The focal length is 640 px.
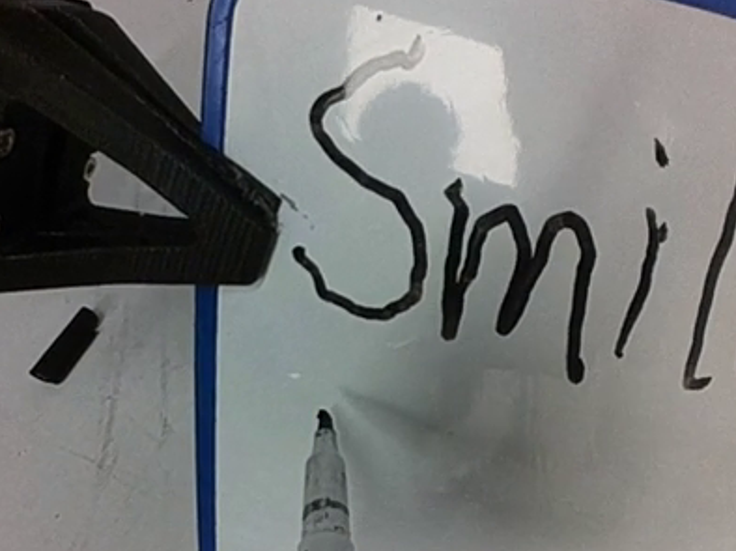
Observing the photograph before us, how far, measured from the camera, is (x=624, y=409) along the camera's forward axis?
0.128m

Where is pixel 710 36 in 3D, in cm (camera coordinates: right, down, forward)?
(6.2, -4.4, 10.1)

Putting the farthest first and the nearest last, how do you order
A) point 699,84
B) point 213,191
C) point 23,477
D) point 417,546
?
point 23,477
point 417,546
point 213,191
point 699,84

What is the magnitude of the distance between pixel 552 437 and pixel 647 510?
0.031 meters

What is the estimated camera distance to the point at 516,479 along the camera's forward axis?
5.51 inches

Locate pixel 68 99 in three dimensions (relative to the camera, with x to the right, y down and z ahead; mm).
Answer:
(-59, -36, 116)

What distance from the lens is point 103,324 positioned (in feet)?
0.961

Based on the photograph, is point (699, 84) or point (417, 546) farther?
point (417, 546)

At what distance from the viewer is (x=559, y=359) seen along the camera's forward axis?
129 mm

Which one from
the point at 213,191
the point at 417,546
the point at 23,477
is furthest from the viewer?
the point at 23,477

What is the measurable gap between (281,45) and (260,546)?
0.430 feet

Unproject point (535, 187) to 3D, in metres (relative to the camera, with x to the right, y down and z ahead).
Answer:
(0.032, -0.017, 0.119)

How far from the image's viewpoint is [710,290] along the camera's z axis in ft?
0.378

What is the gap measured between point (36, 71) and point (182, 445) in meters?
0.183

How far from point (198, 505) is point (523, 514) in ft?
0.295

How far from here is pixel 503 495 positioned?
5.59 inches

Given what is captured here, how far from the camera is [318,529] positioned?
0.103 metres

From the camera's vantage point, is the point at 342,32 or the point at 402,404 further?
the point at 402,404

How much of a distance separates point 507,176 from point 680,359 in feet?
0.170

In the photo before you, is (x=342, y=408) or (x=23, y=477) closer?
(x=342, y=408)

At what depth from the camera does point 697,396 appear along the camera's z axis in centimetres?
12.2

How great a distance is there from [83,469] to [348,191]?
0.195m

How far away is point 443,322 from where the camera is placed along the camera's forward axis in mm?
133
